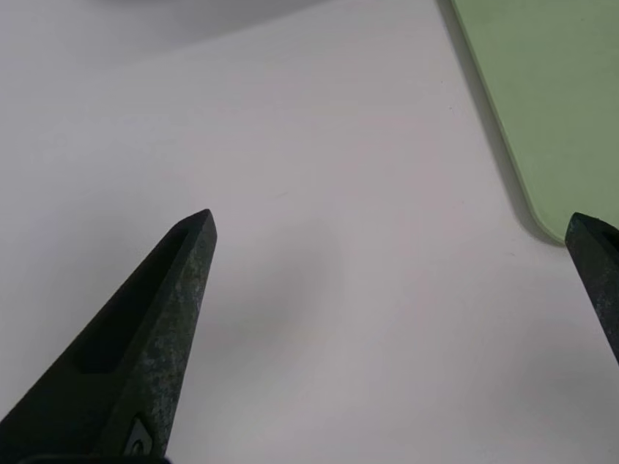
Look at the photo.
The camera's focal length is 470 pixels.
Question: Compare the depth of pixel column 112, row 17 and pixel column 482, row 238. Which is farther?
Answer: pixel column 112, row 17

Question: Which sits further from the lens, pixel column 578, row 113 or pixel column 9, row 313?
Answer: pixel column 9, row 313

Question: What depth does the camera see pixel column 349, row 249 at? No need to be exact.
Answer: 30 cm

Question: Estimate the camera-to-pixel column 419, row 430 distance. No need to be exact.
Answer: 27 cm

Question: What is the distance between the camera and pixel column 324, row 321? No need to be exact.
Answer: 30 cm

